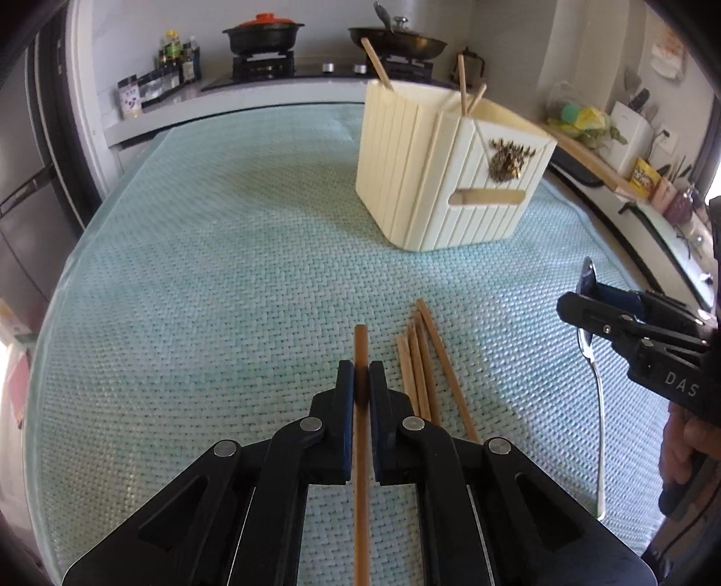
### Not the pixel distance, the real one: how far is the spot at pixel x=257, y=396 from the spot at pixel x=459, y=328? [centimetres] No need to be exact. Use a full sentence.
The distance from the spot at pixel x=257, y=396 to the spot at pixel x=459, y=328 is 15 centimeters.

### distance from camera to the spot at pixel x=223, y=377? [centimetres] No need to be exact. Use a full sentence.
Seen from the camera, the spot at pixel x=223, y=377 lies at a depth of 16 centimeters.

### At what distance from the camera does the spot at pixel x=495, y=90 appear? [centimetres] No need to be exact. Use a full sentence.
By my estimate, the spot at pixel x=495, y=90 is 76 centimeters from the camera.

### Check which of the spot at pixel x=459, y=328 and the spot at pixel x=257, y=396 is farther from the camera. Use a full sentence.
As for the spot at pixel x=459, y=328 and the spot at pixel x=257, y=396, the farther away is the spot at pixel x=459, y=328.

